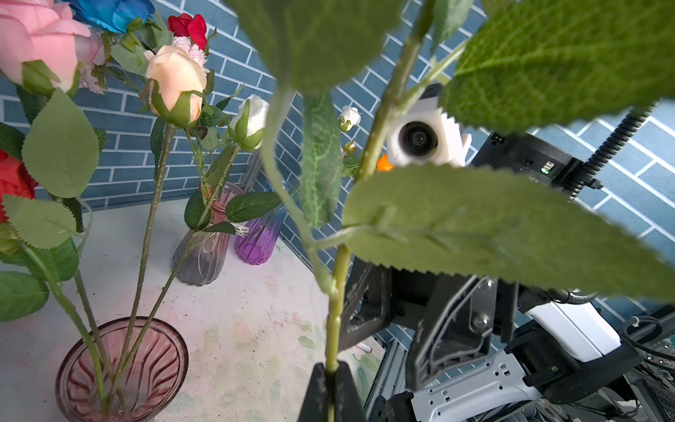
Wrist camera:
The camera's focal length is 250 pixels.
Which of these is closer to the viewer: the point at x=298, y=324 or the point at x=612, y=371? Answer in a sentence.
The point at x=612, y=371 is nearer.
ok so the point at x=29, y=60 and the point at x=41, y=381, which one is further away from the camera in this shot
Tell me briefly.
The point at x=41, y=381.
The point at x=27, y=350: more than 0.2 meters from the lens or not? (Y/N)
Y.
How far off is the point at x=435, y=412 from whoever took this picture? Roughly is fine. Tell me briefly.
Close to 0.43 meters.
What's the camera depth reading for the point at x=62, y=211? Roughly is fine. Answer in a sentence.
It's roughly 0.18 meters from the lens.
